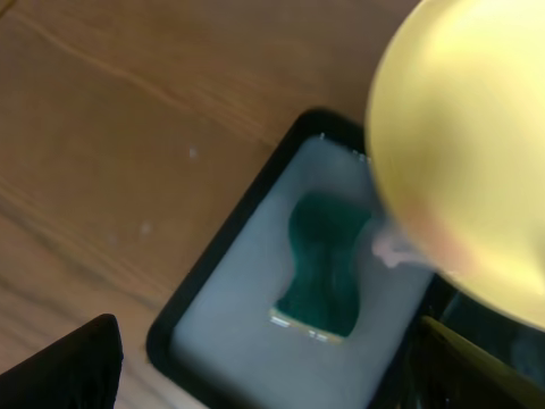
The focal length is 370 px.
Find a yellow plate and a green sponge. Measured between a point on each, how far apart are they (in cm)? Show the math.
Yellow plate: pixel (475, 160), depth ≈ 21.1 cm
Green sponge: pixel (316, 307), depth ≈ 29.7 cm
Offset in the image plane ≈ 13.4 cm
Depth offset = 29.7 - 21.1 = 8.6 cm
Total distance = √(offset in the image plane² + depth offset²) = √(13.4² + 8.6²) = 15.9 cm
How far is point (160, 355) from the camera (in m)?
0.297
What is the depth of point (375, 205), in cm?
35.3
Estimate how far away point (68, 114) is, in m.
0.402
